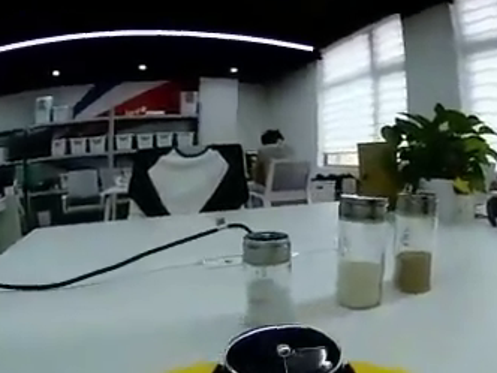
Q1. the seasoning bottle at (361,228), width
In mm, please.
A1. approx. 50 mm

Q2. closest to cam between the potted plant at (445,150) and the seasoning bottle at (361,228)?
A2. the seasoning bottle

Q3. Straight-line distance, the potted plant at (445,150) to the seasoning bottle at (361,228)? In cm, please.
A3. approx. 68.5 cm

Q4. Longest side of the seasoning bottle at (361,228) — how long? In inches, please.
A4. approx. 4.8 in

